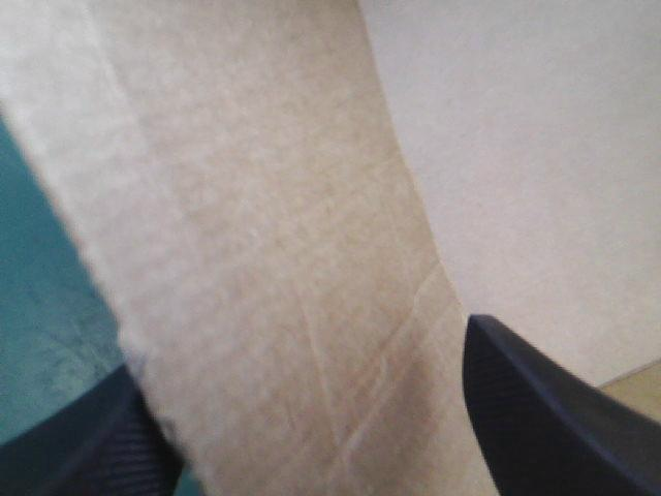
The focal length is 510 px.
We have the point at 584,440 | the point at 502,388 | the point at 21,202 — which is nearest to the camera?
the point at 584,440

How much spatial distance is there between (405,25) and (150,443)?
157 mm

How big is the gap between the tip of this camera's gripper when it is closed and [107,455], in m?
0.057

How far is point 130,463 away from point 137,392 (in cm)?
1.1

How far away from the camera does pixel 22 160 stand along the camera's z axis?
0.178 m

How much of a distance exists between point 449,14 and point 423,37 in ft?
0.040

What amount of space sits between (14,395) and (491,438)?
17.2cm

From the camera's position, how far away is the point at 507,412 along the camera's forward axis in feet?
0.313

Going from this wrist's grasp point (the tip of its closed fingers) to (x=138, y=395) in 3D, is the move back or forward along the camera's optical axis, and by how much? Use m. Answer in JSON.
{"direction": "back", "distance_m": 0.034}

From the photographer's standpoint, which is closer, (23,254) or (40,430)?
(40,430)

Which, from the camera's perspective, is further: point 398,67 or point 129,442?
point 398,67

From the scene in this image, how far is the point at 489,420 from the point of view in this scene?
0.105m

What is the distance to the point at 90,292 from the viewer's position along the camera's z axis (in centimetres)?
18.8

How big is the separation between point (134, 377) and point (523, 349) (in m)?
0.071

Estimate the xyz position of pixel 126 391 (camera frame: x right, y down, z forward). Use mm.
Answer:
(-33, 28, 86)

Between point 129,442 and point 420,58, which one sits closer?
point 129,442

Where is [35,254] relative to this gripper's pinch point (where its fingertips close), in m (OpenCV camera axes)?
(-0.105, -0.020, 0.063)

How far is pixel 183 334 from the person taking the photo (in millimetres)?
94

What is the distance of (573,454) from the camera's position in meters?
0.072

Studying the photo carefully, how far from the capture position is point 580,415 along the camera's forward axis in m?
0.076

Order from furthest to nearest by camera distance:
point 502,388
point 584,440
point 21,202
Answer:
point 21,202, point 502,388, point 584,440

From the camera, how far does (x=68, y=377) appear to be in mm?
191

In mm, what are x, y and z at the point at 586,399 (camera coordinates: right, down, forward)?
(41, 28, 81)

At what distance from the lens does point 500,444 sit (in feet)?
0.328

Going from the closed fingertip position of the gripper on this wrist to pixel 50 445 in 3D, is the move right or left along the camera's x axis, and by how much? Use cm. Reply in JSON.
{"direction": "left", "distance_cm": 3.9}

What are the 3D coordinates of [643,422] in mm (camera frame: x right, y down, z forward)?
(46, 29, 75)
